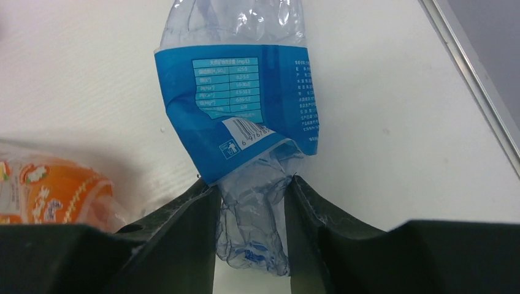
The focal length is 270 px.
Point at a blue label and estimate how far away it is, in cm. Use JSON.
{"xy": [237, 88], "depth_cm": 11.6}
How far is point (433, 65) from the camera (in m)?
0.183
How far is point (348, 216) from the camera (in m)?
0.087
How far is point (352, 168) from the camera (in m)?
0.176
